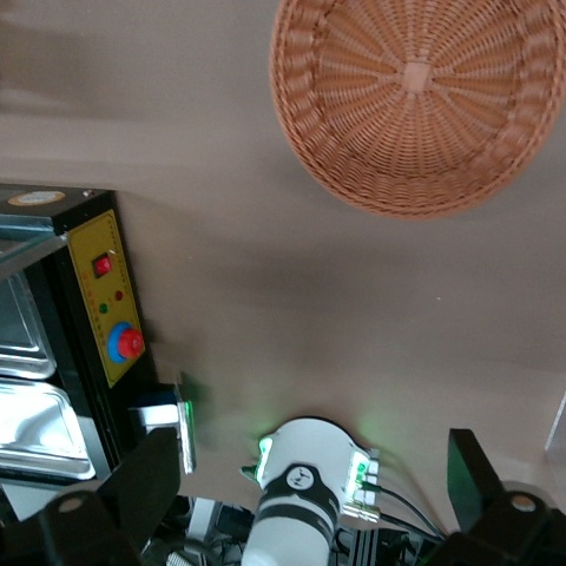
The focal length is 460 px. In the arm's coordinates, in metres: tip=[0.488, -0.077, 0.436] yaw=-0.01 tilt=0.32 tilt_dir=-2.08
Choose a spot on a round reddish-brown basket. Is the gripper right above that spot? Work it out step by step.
Round reddish-brown basket: at (414, 105)
Spot straight below the gripper: (393, 180)
Offset right in the image ≈ 0.020 m
Offset up in the image ≈ 0.081 m
Image right, in the arm's axes = (cos(yaw), sin(yaw)) = (cos(-0.01), sin(-0.01)) = (1.000, -0.010)
Image up, in the arm's axes = (-sin(yaw), cos(yaw)) = (0.010, 1.000)
Move = offset right × image right + offset up × image up = 0.020 × (1.000, -0.010) + 0.081 × (0.010, 1.000) = (0.021, 0.081) m
Goal = tip + move = (0.488, -0.077) + (0.021, 0.081) = (0.509, 0.004) m
Length of the move = √(0.021² + 0.081²) = 0.084 m
Lined up (within 0.02 m)? 0.084 ≥ 0.02, so no
